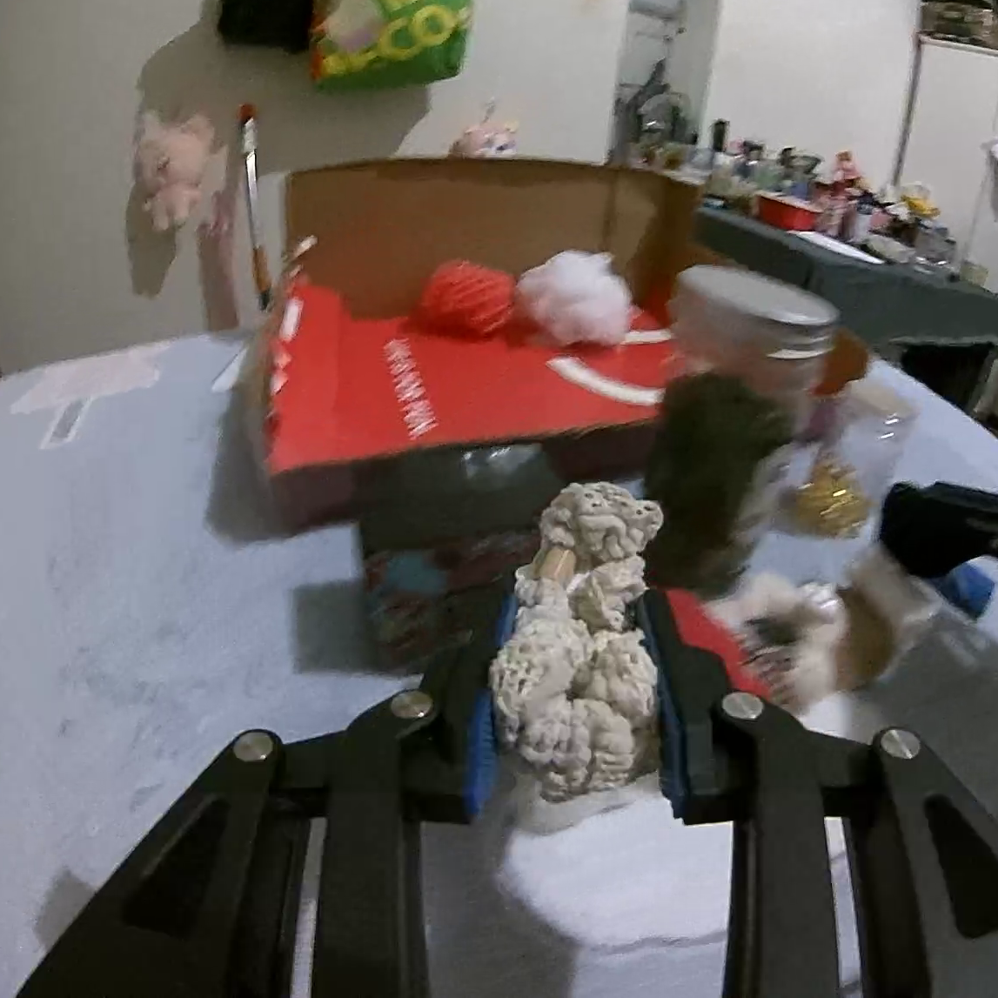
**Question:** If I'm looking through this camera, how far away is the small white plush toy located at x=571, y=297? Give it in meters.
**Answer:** Around 0.380 m.

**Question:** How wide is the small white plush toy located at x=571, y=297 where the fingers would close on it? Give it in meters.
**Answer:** Around 0.091 m.

